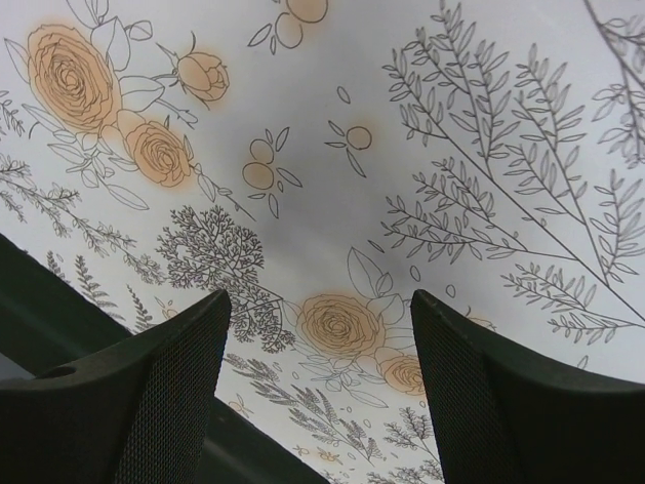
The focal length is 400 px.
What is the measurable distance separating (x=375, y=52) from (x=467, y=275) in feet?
0.278

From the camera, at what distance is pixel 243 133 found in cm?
14.5

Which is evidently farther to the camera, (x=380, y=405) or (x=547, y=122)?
(x=380, y=405)

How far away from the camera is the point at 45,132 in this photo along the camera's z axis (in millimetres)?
170

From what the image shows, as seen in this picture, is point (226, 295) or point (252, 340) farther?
point (252, 340)

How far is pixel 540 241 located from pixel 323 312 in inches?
3.63

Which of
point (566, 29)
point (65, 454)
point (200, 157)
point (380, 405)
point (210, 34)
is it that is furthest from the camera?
point (380, 405)

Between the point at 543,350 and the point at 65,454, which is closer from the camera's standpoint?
the point at 65,454

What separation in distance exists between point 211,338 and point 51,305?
171 mm

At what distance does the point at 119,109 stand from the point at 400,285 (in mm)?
129

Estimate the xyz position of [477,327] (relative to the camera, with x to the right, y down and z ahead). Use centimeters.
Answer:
(4.0, 2.2, 10.5)

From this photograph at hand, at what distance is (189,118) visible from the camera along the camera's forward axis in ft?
0.486

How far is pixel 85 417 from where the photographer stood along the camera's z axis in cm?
6.0

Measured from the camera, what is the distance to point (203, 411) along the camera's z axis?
0.382 ft

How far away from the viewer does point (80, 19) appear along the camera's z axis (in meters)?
0.139

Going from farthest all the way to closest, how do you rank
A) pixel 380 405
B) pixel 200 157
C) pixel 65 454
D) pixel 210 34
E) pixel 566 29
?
pixel 380 405, pixel 200 157, pixel 210 34, pixel 566 29, pixel 65 454

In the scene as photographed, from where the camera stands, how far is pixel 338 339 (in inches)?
7.38

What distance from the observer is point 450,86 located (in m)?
0.119

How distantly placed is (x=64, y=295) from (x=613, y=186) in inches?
10.44

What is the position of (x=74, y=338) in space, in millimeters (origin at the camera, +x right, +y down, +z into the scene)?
(-157, 61, 251)

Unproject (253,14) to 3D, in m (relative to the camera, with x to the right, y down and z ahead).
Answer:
(-0.021, -0.070, 0.123)

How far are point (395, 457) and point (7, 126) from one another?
253 mm

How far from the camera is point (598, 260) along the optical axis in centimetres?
13.4
